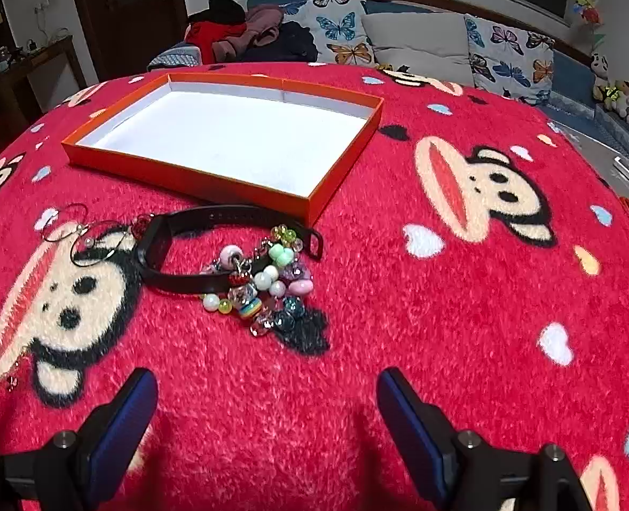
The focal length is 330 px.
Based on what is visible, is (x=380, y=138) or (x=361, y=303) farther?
(x=380, y=138)

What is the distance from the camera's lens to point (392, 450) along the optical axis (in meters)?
0.129

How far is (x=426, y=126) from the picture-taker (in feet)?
1.091

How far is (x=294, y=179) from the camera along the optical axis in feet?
0.834

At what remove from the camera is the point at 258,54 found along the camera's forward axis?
4.240ft

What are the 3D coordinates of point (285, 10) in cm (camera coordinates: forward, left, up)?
(137.8, 9.9, 131.0)

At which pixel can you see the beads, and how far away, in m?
(264, 283), 0.173 m

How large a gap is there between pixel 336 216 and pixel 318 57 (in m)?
1.498

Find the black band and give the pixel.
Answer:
(185, 252)

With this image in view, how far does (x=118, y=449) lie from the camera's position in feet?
0.220

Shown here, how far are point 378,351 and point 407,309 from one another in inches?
1.32

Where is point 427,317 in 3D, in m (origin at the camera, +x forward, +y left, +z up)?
(0.180, -0.066, -0.034)

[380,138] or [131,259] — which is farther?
[380,138]

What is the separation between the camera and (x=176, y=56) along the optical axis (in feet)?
3.692

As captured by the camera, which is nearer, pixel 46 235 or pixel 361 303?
pixel 361 303

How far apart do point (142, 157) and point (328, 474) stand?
25.2cm

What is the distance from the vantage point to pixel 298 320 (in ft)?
0.583

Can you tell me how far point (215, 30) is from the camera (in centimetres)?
120.7

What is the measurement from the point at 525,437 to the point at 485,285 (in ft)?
0.329
